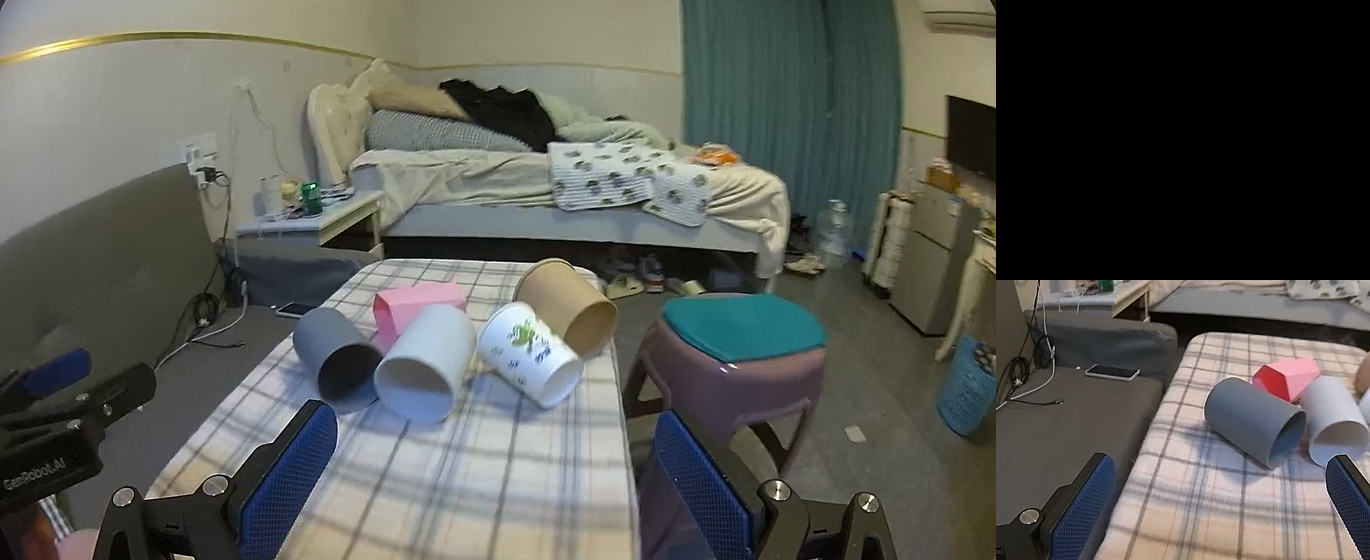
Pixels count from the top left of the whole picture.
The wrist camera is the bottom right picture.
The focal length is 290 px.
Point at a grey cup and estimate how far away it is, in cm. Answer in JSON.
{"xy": [1253, 420], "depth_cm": 28.7}
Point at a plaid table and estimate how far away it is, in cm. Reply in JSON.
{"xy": [1253, 535], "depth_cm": 23.1}
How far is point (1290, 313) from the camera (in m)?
1.49
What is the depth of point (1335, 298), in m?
1.42
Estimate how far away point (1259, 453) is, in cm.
28.2
